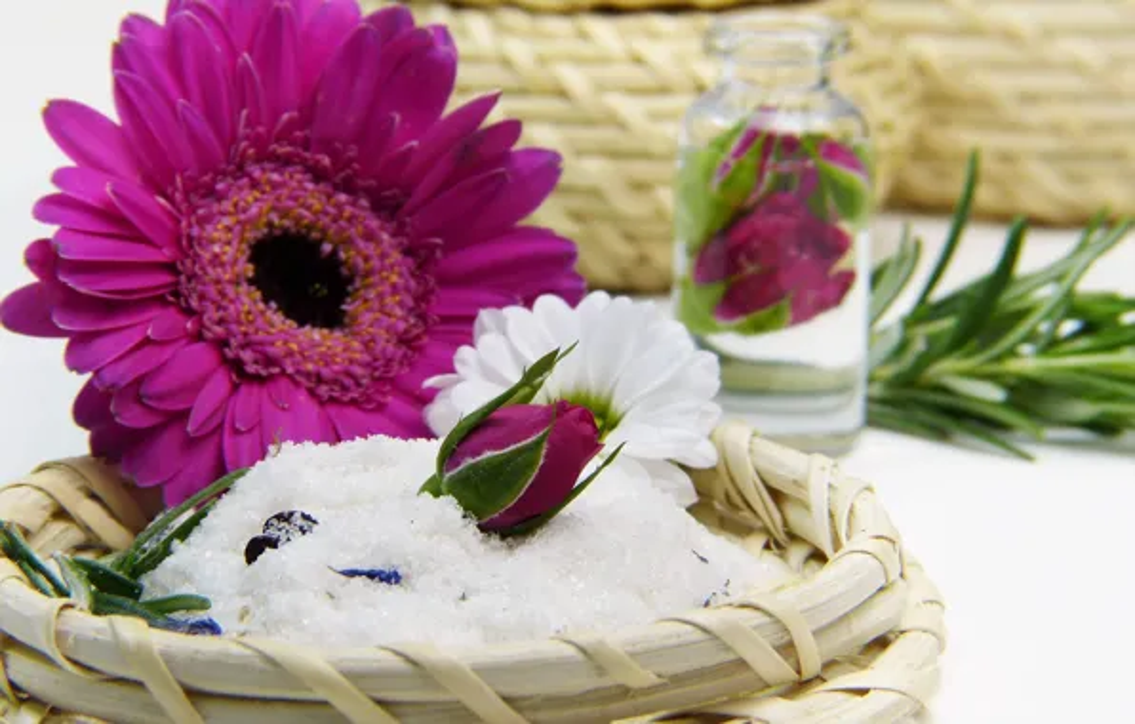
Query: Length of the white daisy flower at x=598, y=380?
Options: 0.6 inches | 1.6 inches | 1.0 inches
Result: 1.6 inches
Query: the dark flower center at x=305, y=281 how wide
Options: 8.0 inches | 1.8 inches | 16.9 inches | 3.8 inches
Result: 1.8 inches
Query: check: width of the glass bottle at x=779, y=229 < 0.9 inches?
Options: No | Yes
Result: No
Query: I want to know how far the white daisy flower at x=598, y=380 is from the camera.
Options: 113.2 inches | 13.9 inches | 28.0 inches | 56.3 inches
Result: 13.9 inches
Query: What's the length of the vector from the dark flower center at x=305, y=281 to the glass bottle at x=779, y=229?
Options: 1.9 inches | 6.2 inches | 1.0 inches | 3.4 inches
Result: 3.4 inches
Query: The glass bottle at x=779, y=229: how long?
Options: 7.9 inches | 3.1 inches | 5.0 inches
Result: 3.1 inches
